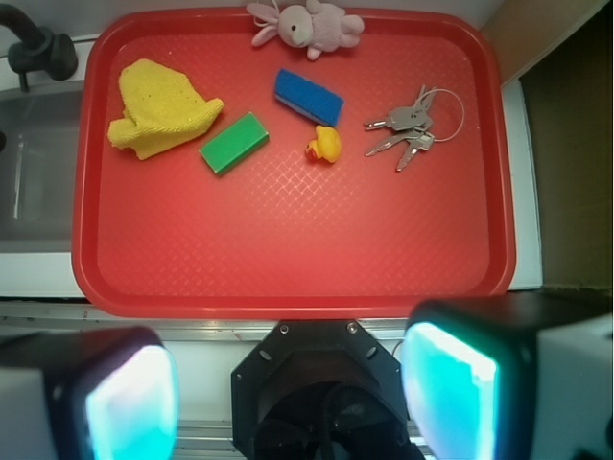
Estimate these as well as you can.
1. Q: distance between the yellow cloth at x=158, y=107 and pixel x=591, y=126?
36.2cm
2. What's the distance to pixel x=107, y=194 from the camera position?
28.5cm
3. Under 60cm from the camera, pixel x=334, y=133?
yes
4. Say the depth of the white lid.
not in this picture
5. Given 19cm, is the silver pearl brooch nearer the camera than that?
silver pearl brooch not visible
